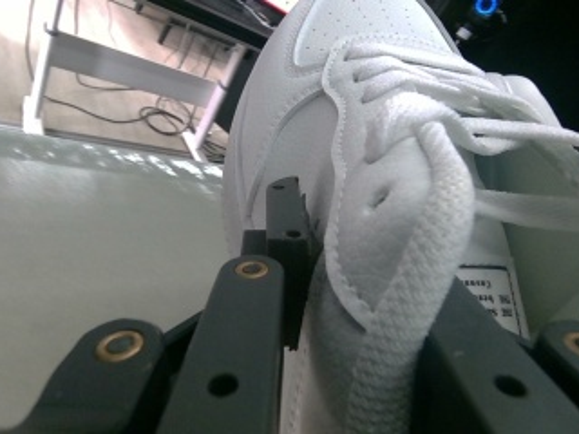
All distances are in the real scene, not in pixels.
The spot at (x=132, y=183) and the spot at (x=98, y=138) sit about 165.1 centimetres from each other.
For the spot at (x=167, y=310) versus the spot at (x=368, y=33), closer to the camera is the spot at (x=368, y=33).
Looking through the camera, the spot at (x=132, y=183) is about 30.8 centimetres away.
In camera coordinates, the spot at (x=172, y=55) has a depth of 247.4 centimetres.
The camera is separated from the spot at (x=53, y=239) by 23.4 centimetres.
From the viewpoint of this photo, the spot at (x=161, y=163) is 34.4 centimetres away.
